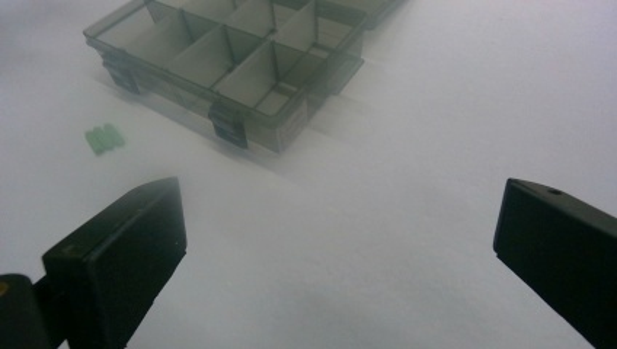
Input: Which is closest to the camera between pixel column 82, row 16 and pixel column 28, row 233?
Output: pixel column 28, row 233
Input: Order pixel column 140, row 214 and pixel column 331, row 250 by distance to the camera: which is closest?
Output: pixel column 140, row 214
Input: From where the camera is, is pixel column 486, row 189 the more distant one compared to pixel column 325, row 314? Answer yes or no.
Output: Yes.
